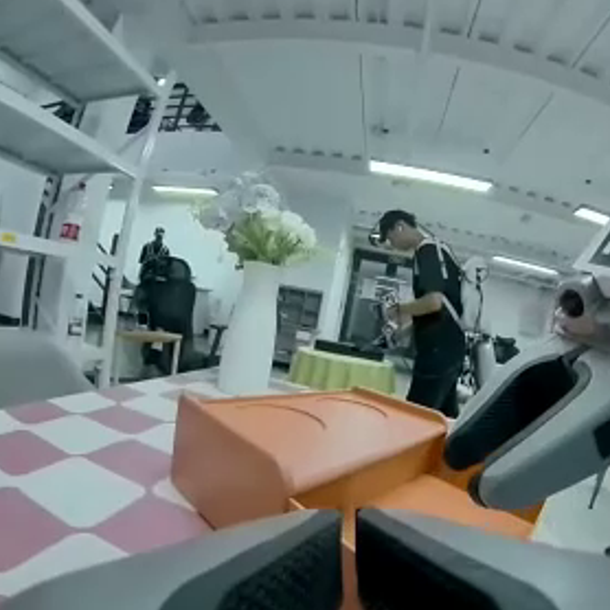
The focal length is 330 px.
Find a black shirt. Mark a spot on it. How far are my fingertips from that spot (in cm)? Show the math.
Where the fingertips would meet: at (365, 501), depth ≈ 11.0 cm
Black shirt: at (439, 336), depth ≈ 173.1 cm
Forward = object depth - fingertip depth = 173.1 - 11.0 = 162.1 cm
Right of the fingertips ≈ 51.1 cm
Down from the fingertips ≈ -11.7 cm
Total distance = √(forward² + right² + down²) = √(162.1² + 51.1² + (-11.7)²) = 170.4 cm
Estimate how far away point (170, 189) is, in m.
4.483
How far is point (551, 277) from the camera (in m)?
4.567
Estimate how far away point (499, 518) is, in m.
0.291
